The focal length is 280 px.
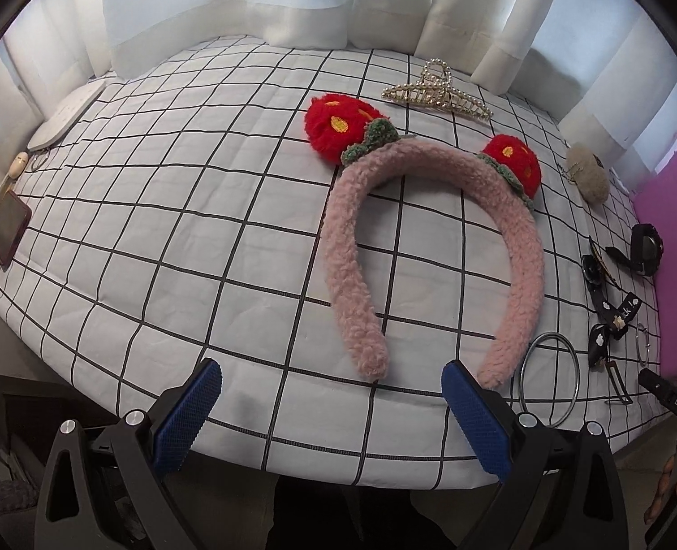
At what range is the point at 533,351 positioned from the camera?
0.489 feet

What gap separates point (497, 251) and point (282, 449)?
0.184 metres

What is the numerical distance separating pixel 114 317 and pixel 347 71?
30.4 cm

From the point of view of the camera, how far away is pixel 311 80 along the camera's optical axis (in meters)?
0.223

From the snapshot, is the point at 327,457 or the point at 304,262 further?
the point at 304,262

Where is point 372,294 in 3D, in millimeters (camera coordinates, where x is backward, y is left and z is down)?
(-153, -19, 11)

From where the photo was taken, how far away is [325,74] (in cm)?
22.9

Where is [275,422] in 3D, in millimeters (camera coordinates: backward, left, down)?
(-121, 31, 74)

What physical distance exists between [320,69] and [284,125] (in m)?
0.108

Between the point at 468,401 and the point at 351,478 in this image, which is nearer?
the point at 468,401

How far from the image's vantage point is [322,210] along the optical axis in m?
0.169

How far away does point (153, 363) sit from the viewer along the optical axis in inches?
4.88

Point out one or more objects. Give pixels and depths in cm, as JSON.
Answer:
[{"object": "fuzzy headband", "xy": [527, 260], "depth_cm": 15.1}]

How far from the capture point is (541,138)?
0.239 metres

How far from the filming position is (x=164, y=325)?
0.438 ft

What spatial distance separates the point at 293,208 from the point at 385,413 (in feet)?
0.429

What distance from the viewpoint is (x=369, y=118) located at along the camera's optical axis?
162 mm

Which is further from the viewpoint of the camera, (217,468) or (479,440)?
(217,468)
